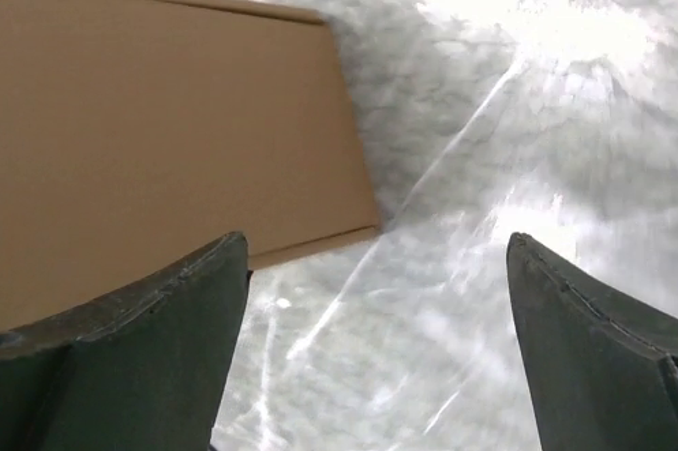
How far do the fingertips need to slide left or right to match up with the plain brown cardboard paper box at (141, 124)? -> 8.0 cm left.
Quick check: fingertips to the plain brown cardboard paper box, along the approach axis, how far? -> 4.7 cm.
